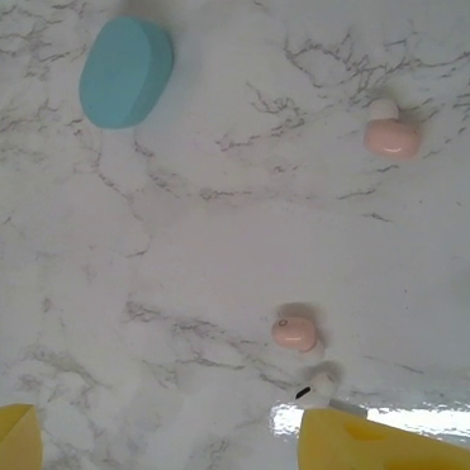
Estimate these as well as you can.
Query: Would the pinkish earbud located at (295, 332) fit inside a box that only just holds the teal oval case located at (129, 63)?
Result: Yes.
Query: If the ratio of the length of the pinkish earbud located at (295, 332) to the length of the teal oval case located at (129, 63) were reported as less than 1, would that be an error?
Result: No.
